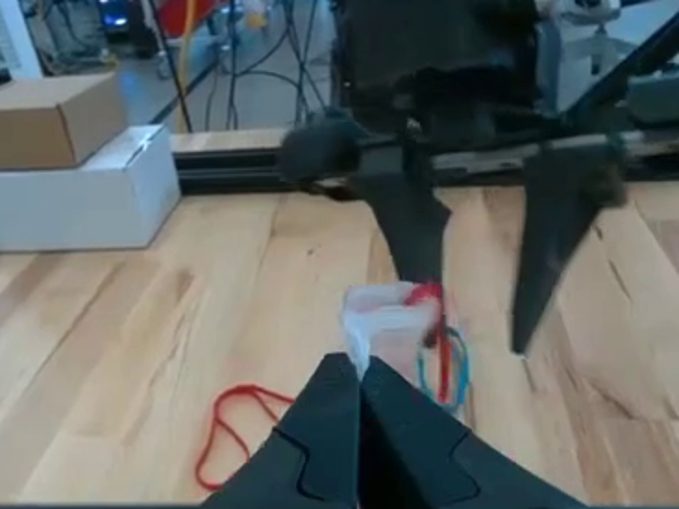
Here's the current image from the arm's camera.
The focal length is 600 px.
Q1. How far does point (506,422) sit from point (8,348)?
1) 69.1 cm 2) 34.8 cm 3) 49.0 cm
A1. 2) 34.8 cm

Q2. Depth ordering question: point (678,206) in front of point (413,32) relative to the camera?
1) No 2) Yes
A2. 1) No

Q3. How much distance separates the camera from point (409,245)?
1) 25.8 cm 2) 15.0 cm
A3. 1) 25.8 cm

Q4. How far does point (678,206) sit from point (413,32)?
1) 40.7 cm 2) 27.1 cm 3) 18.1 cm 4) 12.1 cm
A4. 1) 40.7 cm

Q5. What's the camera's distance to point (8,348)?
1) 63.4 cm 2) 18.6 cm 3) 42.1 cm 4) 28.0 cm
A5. 3) 42.1 cm

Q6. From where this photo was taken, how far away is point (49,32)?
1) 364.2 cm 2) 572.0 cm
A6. 1) 364.2 cm

